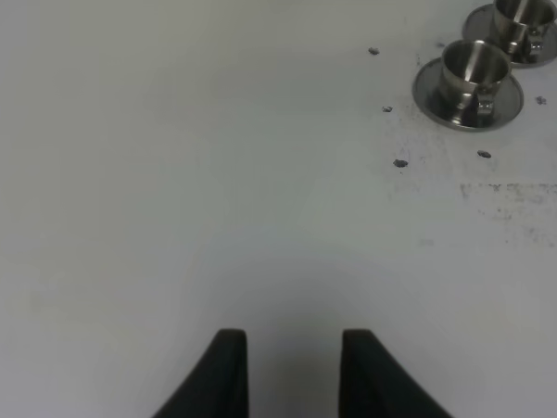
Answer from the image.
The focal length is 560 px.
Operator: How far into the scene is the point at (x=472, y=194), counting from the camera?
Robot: 446 mm.
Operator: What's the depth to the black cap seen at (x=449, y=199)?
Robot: Not visible.
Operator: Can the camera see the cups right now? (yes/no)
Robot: Yes.
